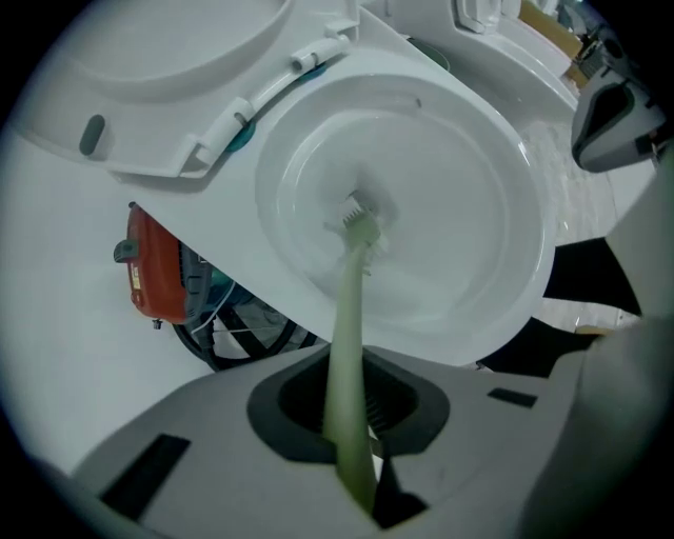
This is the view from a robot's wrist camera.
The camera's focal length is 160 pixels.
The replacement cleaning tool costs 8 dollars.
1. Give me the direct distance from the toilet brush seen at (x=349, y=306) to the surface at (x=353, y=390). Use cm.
5.5
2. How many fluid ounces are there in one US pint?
16 fluid ounces.
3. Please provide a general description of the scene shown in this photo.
A grey gripper holds a pale green brush over the bowl of a white toilet. The raised seat or lid is visible at the upper left, and an orange-red device with black parts sits below it to the left. The edges of the wide-angle view are dark.
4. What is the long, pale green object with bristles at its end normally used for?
It is normally used for scrubbing surfaces clean.
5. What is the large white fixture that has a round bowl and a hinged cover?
A toilet.
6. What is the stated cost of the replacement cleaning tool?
8 dollars.
